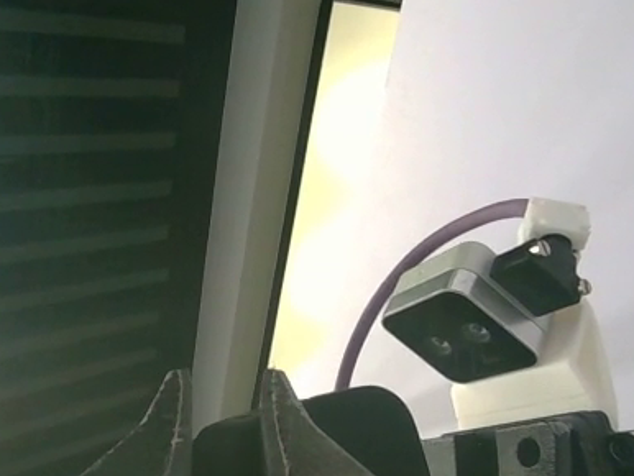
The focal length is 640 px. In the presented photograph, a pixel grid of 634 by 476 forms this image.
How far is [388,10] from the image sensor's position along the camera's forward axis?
208.8 centimetres

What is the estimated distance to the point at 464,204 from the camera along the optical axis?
690mm

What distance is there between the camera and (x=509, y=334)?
20.3 centimetres

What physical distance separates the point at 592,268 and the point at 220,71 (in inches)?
63.72

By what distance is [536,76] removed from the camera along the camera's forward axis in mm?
621

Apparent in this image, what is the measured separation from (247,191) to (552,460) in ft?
6.409

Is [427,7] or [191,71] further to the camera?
[191,71]

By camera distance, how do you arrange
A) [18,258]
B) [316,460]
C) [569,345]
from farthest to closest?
[18,258] → [569,345] → [316,460]

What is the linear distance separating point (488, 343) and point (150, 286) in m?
2.103

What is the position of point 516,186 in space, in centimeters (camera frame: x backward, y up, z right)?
(-64.5, 4.8, 18.8)

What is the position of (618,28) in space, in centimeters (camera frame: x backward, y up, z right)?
(-57.0, 16.8, 24.2)

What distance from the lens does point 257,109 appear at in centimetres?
197.8

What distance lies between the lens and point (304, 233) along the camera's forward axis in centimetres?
237.1

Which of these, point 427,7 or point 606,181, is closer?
point 606,181

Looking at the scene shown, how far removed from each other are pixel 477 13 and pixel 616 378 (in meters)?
0.363

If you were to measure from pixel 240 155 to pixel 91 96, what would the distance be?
495 mm

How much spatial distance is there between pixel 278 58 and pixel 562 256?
1784 mm

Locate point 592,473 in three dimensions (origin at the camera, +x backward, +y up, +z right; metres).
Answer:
(-0.162, -0.059, 0.068)

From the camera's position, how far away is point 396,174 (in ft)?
2.444

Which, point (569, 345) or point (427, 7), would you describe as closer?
point (569, 345)

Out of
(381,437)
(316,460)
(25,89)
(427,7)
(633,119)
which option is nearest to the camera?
(316,460)

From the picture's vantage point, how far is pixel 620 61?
1.879ft

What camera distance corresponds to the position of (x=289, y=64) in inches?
76.35
